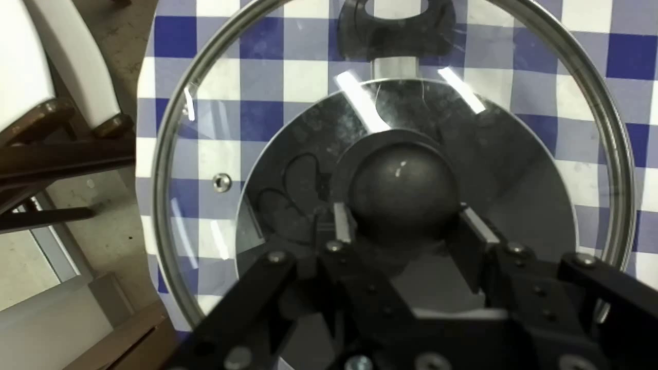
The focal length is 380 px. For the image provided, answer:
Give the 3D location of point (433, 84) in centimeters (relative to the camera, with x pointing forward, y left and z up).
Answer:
(20.3, -5.6, 5.5)

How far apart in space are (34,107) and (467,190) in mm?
604

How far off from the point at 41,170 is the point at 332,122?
58.6 centimetres

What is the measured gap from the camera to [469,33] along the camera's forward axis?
0.656ft

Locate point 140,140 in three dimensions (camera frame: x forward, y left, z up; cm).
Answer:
(38.9, 19.6, 4.8)

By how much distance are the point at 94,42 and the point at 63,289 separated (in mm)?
696

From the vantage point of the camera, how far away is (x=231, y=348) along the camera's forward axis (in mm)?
84

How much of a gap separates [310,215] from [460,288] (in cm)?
8.9

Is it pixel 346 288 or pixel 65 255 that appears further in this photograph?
pixel 65 255

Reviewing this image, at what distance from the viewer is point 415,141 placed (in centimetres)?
16.8

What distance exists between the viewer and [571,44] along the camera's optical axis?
0.639 feet

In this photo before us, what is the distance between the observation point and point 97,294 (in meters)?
1.11

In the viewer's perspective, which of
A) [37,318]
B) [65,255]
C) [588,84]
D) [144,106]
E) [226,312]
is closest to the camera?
[226,312]

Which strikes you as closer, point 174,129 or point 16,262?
point 174,129

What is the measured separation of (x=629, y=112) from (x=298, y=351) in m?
0.37

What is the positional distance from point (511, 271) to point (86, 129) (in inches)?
30.30

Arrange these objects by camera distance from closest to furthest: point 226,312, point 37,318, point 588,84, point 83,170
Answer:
point 226,312 → point 588,84 → point 83,170 → point 37,318

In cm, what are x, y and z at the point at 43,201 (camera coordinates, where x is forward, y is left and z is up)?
(114.8, 87.1, -4.6)

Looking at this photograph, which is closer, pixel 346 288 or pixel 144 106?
pixel 346 288

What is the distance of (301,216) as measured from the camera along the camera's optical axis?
208 mm

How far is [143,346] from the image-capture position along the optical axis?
0.65 m

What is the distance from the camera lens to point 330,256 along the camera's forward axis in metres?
0.12

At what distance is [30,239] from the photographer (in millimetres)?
1143
